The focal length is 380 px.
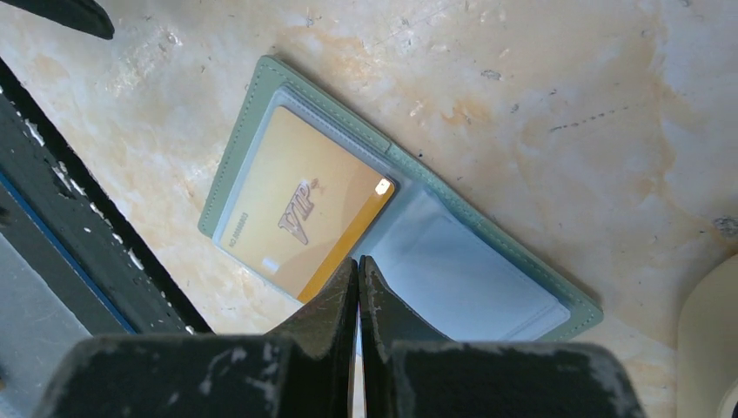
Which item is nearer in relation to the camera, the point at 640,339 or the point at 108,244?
the point at 640,339

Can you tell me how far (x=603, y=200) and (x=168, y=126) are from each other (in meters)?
0.187

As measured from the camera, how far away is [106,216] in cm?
23.4

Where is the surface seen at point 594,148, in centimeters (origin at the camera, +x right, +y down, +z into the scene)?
(7.1, -2.0, 11.8)

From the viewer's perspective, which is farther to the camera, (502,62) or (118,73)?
(118,73)

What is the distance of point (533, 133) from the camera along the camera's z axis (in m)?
0.122

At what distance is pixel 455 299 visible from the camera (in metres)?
0.153

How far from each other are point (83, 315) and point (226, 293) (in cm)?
16.1

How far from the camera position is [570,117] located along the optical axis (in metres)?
0.116

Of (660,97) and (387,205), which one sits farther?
(387,205)

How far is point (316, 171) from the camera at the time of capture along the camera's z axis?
0.148 m

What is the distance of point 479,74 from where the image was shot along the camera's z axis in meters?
0.120

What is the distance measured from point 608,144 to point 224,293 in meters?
0.207

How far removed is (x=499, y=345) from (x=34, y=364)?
1.727 feet

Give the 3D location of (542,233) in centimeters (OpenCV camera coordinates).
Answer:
(6.3, 0.8, 13.7)

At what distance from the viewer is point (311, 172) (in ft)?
0.487

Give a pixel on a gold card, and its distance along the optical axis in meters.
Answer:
[299, 213], 0.160 meters

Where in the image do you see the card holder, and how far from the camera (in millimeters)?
(487, 262), 142 millimeters

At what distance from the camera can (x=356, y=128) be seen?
14.0 centimetres
